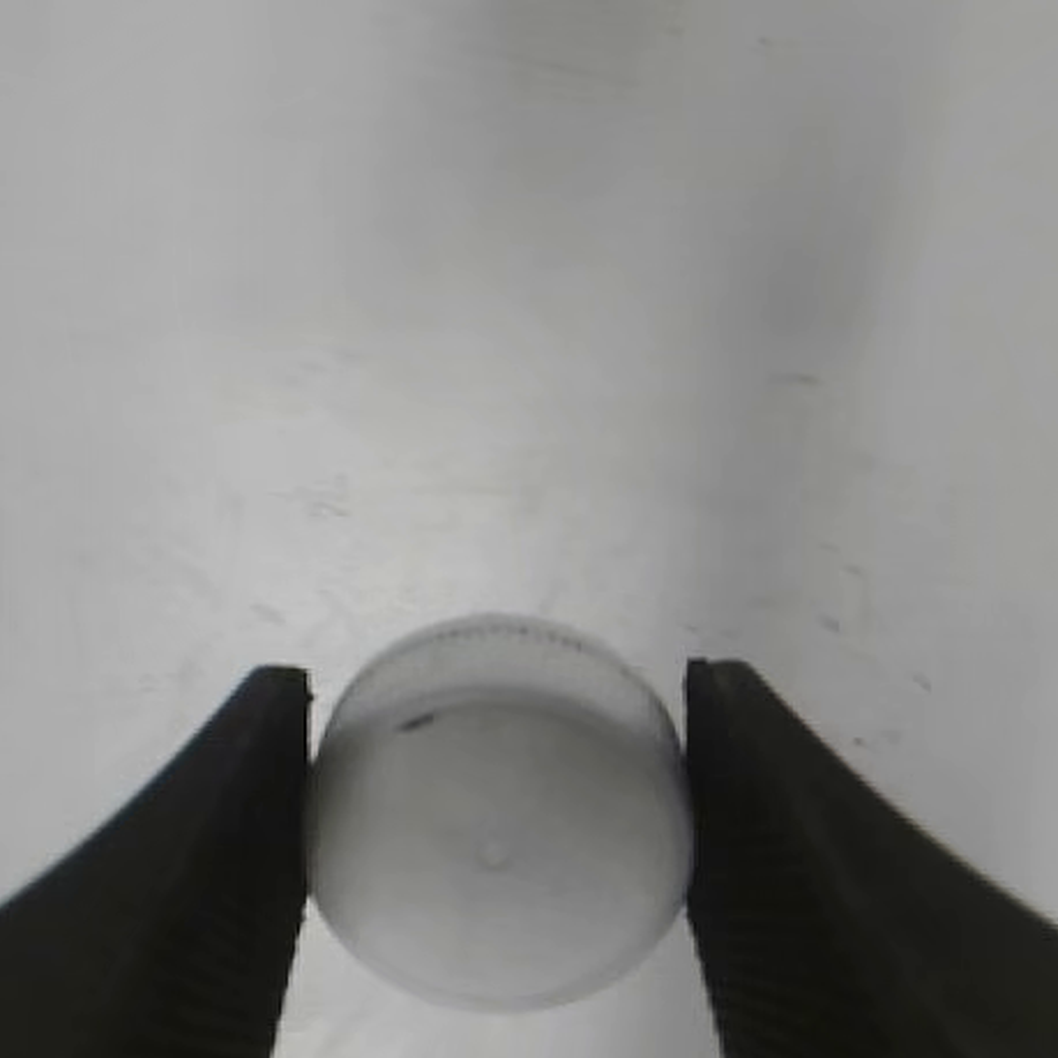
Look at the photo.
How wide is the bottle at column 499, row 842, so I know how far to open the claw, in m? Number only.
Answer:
0.037
